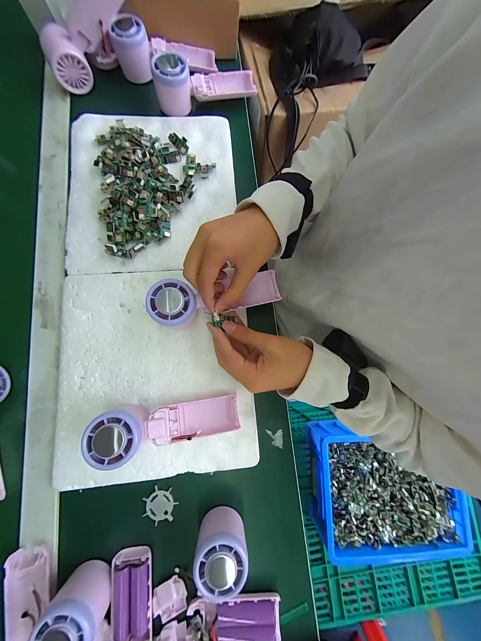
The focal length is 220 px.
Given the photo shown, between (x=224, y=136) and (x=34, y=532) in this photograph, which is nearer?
(x=34, y=532)

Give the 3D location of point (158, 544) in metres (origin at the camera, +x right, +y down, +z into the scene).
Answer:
(-0.099, 0.270, 0.262)

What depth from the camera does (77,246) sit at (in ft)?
1.016

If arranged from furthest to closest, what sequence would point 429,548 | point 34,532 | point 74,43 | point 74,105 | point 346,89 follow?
point 429,548, point 346,89, point 74,105, point 74,43, point 34,532

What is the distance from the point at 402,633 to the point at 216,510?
1533 mm

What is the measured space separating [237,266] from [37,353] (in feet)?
0.959

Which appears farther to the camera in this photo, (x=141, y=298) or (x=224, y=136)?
(x=224, y=136)

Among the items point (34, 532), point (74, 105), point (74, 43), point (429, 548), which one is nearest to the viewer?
point (34, 532)

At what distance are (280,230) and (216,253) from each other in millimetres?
82

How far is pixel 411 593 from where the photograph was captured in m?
0.569

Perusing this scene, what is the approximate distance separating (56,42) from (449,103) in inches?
20.17

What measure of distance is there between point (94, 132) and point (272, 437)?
53.3 cm

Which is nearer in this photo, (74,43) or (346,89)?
(74,43)

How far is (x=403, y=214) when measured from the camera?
19.1 centimetres

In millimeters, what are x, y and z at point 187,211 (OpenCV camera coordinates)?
(-82, -168, 334)

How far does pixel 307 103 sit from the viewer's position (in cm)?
41.3

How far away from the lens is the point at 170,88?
331mm

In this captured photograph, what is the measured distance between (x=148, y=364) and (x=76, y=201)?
269 millimetres

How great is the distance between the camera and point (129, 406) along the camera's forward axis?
0.279 m

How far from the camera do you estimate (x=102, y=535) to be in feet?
0.858

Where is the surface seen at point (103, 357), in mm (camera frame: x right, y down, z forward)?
(-181, 49, 287)

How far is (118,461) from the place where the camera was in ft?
0.728

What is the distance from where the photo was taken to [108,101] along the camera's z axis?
0.382 metres
